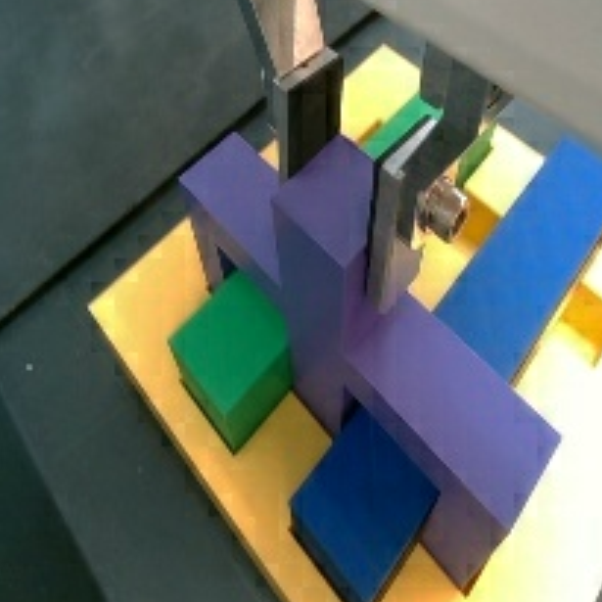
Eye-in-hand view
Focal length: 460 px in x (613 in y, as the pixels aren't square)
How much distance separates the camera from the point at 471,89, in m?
0.093 m
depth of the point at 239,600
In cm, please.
21.7 cm
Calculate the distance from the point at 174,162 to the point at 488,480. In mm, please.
280 mm
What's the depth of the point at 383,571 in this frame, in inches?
5.8 in
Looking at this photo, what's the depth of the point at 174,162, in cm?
34.0 cm
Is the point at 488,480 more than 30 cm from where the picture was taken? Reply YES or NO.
NO
